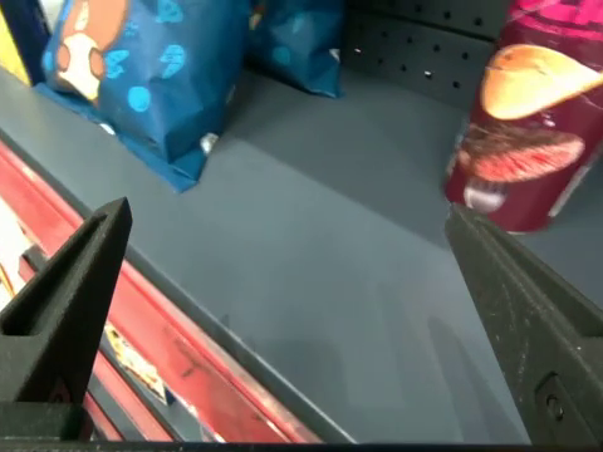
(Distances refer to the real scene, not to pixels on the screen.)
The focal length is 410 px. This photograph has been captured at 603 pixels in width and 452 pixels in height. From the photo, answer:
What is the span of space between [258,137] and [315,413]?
21.4 centimetres

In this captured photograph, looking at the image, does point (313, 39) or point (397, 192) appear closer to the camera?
point (397, 192)

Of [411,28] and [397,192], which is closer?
[397,192]

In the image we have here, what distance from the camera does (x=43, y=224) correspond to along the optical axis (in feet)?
0.96

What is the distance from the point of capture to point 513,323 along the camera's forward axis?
0.315ft

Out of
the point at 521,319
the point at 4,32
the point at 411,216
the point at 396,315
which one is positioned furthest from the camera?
the point at 4,32

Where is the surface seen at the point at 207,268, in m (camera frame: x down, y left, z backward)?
(0.024, 0.054, -0.232)

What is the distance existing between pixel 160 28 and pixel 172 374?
213mm

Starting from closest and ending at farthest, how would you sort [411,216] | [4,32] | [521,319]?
[521,319]
[411,216]
[4,32]

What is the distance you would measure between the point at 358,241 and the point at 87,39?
0.23m

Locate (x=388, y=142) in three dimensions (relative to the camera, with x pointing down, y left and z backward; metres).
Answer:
(-0.066, -0.068, -0.336)

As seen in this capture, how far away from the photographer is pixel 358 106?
1.229ft

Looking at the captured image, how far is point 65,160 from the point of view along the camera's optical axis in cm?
29.1

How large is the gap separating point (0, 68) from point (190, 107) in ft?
0.86

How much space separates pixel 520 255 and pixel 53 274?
0.350 feet

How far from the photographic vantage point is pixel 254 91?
380 millimetres

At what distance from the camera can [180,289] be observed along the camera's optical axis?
0.22 m

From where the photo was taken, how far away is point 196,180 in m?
0.28

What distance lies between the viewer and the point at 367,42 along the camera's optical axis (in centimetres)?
40.5

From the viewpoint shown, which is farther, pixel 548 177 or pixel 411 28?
pixel 411 28

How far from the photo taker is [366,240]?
0.843 ft

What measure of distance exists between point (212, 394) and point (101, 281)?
5.32 inches

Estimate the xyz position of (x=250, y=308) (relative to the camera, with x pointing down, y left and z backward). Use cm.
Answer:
(4.3, 2.7, -21.7)
